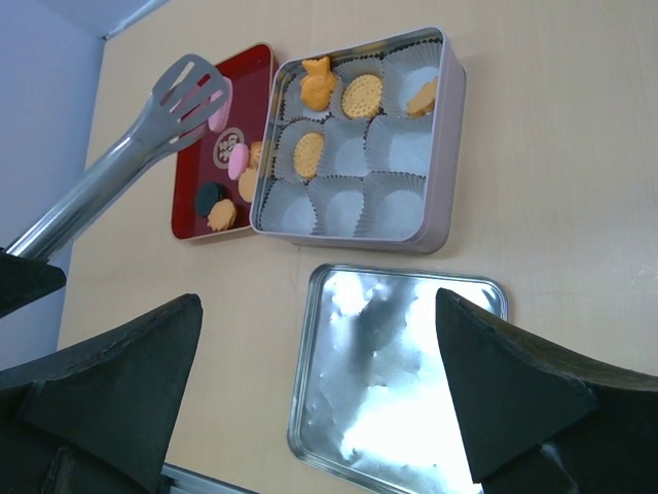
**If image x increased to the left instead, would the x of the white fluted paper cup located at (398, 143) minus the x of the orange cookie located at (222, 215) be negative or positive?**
negative

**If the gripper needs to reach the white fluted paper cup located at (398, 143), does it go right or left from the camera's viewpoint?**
right

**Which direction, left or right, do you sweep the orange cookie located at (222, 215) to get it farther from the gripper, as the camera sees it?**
left

